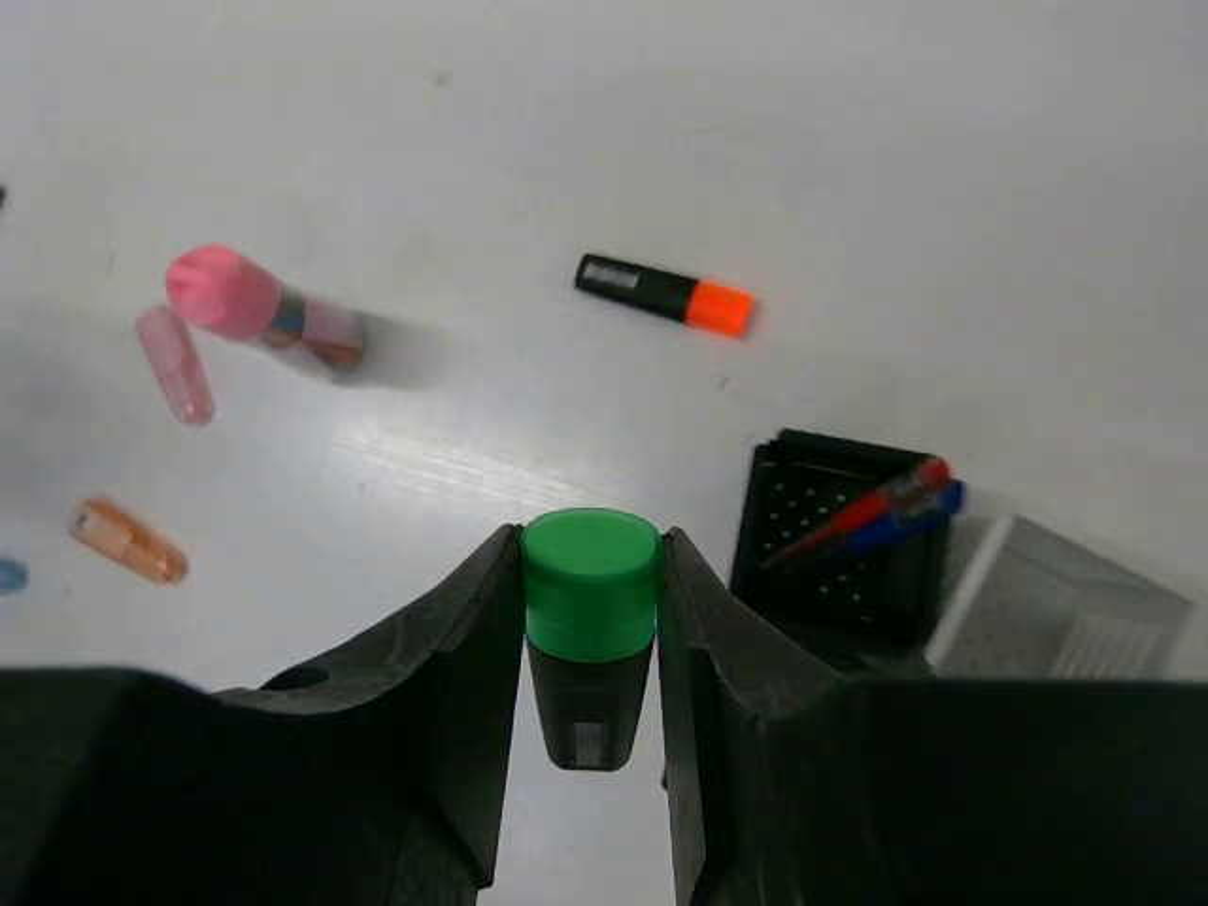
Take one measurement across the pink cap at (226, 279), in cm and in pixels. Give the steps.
Actual size ≈ 3.9 cm
Opposite edges: (207, 327), (237, 252)
Size in the image = √((237 − 207)² + (327 − 252)²) = 81 px
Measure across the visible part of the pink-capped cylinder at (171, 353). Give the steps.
Actual size ≈ 8.7 cm
Opposite edges: (151, 308), (203, 423)
Size in the image = √((203 − 151)² + (423 − 308)²) = 126 px
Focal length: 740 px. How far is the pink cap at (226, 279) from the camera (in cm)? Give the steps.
Distance = focal length × actual size ÷ size in the image = 740 × 3.9 ÷ 81 = 35.6 cm
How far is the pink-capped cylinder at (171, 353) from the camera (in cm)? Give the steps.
Distance = focal length × actual size ÷ size in the image = 740 × 8.7 ÷ 126 = 51.1 cm
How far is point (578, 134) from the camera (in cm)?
46.6
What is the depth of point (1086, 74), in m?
0.419
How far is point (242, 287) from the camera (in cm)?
35.8
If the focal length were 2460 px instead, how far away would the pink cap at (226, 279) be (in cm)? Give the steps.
Distance = focal length × actual size ÷ size in the image = 2460 × 3.9 ÷ 81 = 118.4 cm
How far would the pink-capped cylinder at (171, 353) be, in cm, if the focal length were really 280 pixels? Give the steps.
Distance = focal length × actual size ÷ size in the image = 280 × 8.7 ÷ 126 = 19.3 cm
